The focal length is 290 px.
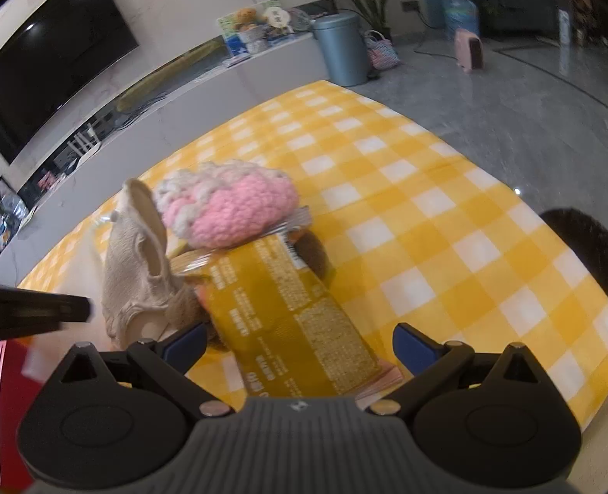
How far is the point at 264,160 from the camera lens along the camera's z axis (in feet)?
1.006

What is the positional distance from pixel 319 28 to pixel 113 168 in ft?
4.268

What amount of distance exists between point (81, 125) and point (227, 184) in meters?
1.824

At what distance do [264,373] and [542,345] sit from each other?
0.157 meters

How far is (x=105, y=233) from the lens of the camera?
0.352 m

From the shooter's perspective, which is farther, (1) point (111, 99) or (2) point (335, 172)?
(1) point (111, 99)

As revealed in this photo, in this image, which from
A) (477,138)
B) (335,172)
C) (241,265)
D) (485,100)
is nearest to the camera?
(241,265)

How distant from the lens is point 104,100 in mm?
1215

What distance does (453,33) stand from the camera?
1.451 m

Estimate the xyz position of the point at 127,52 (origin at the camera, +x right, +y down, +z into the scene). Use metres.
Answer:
(-0.914, -1.023, 1.034)

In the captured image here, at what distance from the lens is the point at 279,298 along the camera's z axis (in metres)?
0.132

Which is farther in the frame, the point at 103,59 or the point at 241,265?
the point at 103,59

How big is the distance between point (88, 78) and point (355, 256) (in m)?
1.715

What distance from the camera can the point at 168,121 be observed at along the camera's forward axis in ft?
4.220

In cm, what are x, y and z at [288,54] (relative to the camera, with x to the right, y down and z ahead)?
(-8.0, -100.1, 125.5)

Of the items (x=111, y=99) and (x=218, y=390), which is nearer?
(x=218, y=390)

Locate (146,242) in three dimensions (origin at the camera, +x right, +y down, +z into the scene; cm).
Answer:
(-11.1, -0.3, 18.2)

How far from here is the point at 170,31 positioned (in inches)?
44.08

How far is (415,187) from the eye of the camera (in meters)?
0.218

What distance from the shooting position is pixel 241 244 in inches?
5.65

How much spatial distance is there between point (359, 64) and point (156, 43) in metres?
1.102

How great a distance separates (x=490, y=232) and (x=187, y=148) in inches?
16.86

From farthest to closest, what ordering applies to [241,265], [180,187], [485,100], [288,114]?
[485,100]
[288,114]
[180,187]
[241,265]
